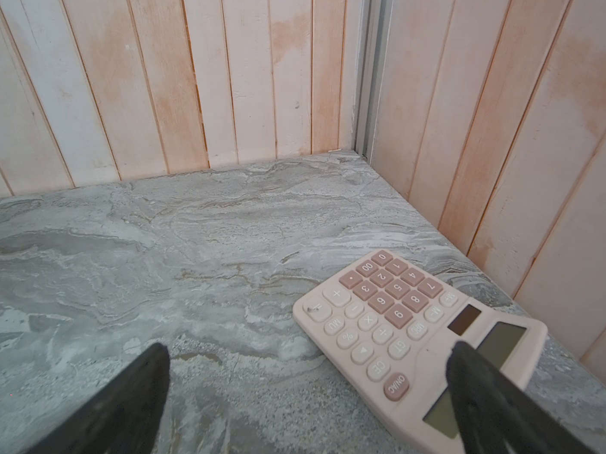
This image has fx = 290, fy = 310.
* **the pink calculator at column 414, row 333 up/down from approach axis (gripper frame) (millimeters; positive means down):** 96
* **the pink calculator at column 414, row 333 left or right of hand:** right
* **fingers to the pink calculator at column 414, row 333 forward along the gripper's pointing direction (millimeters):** 90
